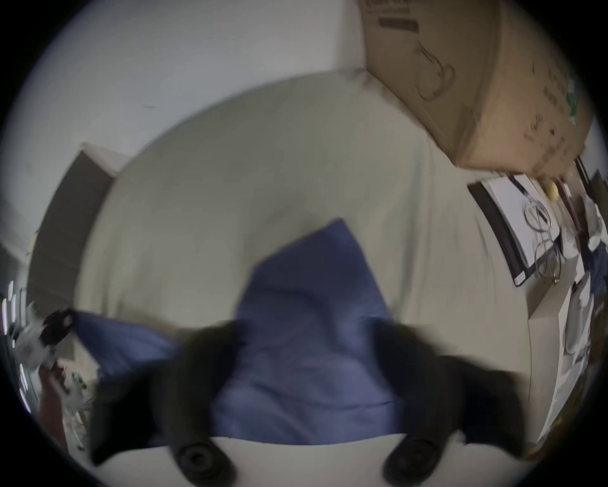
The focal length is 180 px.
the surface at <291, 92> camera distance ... 0.378 meters
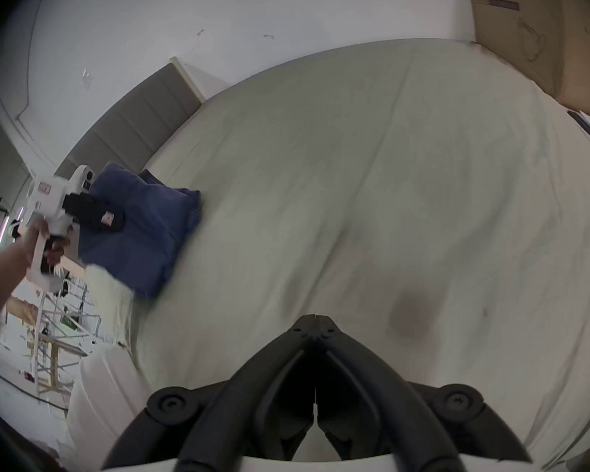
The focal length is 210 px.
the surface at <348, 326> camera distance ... 0.143 meters
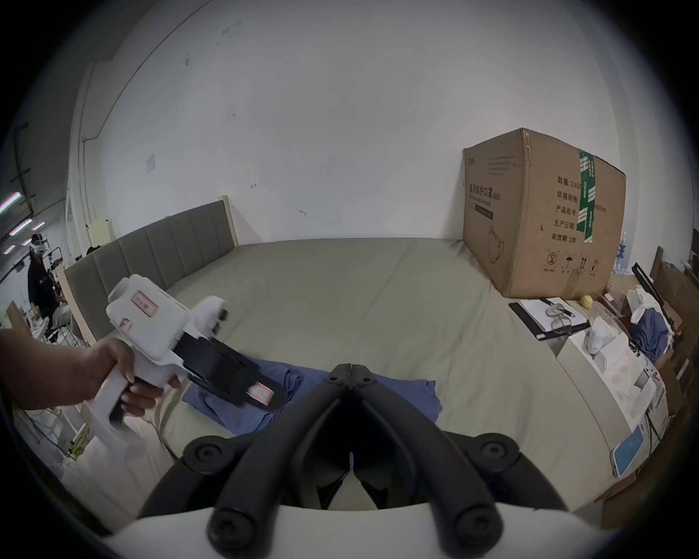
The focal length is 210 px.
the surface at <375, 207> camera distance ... 1.094 meters
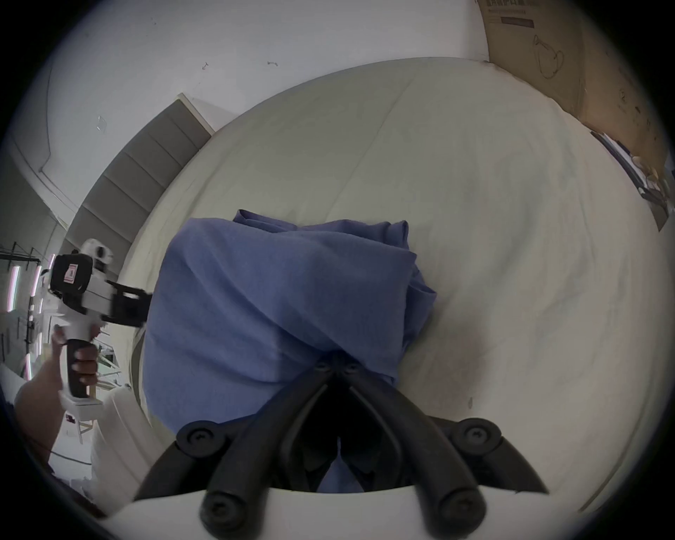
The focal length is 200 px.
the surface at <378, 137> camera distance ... 0.187 meters
